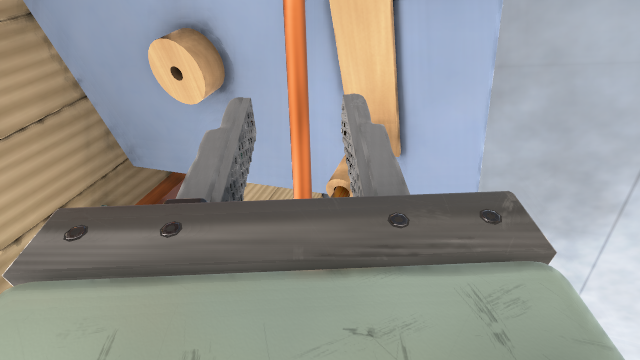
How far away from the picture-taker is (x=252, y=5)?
300 mm

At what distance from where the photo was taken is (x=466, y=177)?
12.70 inches

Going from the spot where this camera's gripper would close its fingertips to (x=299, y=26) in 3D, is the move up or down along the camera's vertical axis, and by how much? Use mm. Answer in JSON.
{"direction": "up", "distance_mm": 49}

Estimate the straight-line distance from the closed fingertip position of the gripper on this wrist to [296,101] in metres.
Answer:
0.027

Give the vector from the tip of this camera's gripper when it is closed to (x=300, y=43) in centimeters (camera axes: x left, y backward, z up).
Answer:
(0.0, -1.5, 4.1)

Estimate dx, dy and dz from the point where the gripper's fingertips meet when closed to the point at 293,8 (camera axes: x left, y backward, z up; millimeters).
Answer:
(3, -9, 57)

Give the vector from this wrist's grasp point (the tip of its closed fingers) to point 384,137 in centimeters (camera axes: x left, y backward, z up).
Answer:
(-3.5, 3.7, -1.6)

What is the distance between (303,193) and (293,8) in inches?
4.02

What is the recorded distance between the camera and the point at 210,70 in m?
0.342

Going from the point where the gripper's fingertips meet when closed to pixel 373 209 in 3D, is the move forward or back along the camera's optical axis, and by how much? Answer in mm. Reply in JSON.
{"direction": "back", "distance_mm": 84}

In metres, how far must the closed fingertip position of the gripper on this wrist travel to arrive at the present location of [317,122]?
0.197

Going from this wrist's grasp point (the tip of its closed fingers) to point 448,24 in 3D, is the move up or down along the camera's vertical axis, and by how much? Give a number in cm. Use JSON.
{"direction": "up", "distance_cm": 8.4}

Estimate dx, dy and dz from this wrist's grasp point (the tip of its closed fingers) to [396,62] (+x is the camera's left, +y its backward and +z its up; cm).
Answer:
(-7.6, -11.9, 6.8)

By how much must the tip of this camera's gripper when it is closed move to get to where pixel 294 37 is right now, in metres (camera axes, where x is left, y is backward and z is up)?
(0.003, -0.014, 0.044)

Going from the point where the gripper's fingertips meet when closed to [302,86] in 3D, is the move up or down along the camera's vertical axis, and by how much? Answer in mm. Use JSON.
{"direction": "up", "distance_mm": 20}

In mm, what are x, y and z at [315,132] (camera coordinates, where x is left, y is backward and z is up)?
(5, -365, 53)

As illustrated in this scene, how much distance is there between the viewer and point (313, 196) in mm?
1486

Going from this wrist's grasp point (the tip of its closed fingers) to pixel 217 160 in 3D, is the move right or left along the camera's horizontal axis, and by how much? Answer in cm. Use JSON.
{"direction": "left", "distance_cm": 2.5}
